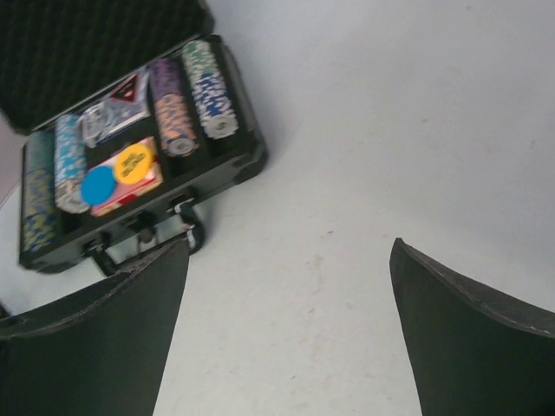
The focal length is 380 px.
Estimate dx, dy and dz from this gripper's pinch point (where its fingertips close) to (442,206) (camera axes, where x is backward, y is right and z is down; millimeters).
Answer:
(-208, 157, -18)

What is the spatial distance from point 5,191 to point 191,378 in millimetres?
534

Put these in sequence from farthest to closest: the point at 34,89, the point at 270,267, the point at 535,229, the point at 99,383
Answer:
the point at 34,89 → the point at 270,267 → the point at 535,229 → the point at 99,383

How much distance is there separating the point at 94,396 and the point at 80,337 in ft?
0.05

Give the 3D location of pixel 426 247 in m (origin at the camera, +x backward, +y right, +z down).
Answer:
(-0.349, 0.141, 0.037)

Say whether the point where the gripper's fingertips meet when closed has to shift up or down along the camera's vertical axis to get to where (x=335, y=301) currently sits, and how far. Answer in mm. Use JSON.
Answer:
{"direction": "down", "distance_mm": 73}

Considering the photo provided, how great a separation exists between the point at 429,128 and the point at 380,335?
22.0 centimetres

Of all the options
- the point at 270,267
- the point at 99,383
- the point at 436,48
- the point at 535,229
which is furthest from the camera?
the point at 436,48

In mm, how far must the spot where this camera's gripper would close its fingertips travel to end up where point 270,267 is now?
254

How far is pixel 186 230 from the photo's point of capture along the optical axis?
42.9 centimetres

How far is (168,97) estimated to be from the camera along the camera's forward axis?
0.45 meters

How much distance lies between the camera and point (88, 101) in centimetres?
53.5

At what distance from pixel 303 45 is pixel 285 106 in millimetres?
98

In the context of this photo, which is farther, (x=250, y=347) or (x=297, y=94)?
(x=297, y=94)

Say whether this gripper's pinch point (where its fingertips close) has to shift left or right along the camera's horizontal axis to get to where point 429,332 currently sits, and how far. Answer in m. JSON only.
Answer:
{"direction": "right", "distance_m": 0.041}

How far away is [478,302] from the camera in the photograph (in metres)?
0.09

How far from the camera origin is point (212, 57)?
18.59 inches

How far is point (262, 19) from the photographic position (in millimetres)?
552

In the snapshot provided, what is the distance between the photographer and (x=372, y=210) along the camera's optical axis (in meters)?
0.38

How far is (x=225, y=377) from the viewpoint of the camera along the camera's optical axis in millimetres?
372

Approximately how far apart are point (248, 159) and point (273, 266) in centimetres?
11.9

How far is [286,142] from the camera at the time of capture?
17.80 inches

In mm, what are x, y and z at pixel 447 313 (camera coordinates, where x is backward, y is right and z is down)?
(-96, 44, 28)

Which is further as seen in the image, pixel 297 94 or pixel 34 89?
pixel 34 89

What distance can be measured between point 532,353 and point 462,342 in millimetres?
26

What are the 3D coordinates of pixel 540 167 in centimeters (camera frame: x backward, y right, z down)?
(-33.8, 24.6, -3.8)

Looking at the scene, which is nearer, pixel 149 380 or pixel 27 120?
pixel 149 380
